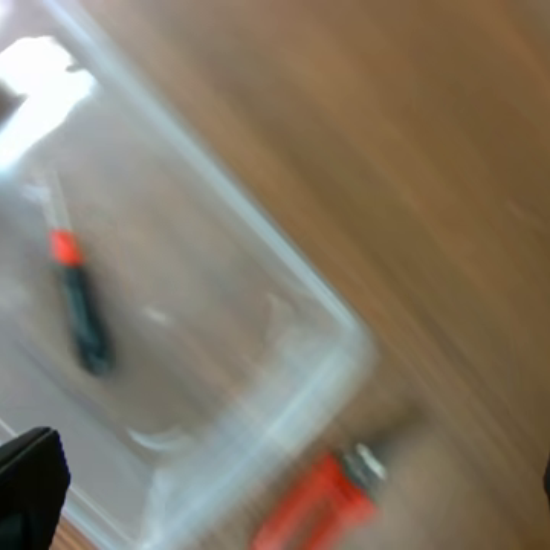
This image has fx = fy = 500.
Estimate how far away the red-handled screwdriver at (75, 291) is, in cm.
35.2
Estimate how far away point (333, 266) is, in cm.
38.3
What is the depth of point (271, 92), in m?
0.373
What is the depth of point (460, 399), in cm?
40.3
